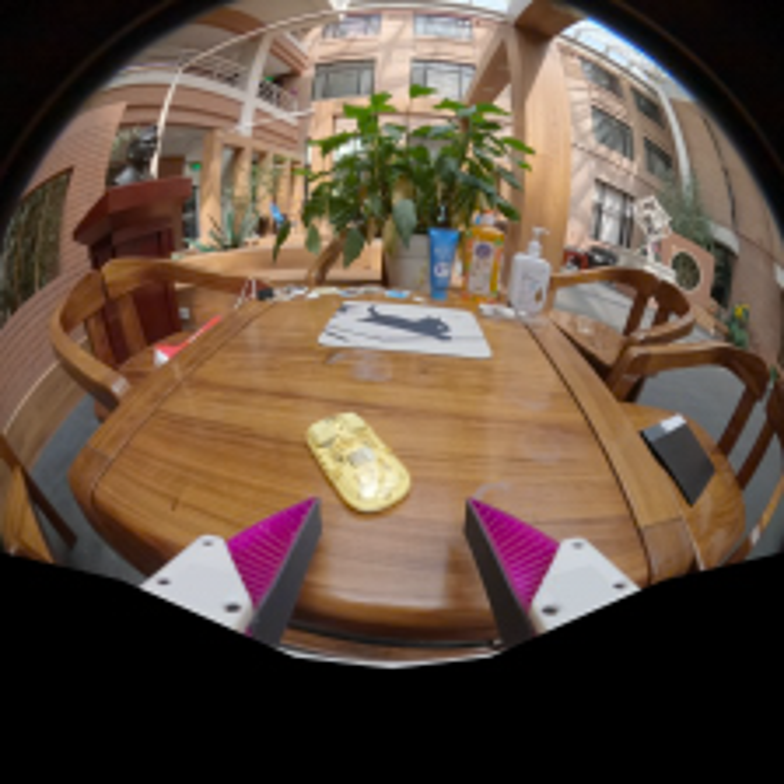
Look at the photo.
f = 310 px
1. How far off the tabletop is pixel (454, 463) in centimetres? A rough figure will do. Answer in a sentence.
Pixel (454, 463) is 0 centimetres above the tabletop.
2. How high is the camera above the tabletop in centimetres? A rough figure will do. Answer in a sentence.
The lens's height over the tabletop is 19 centimetres.
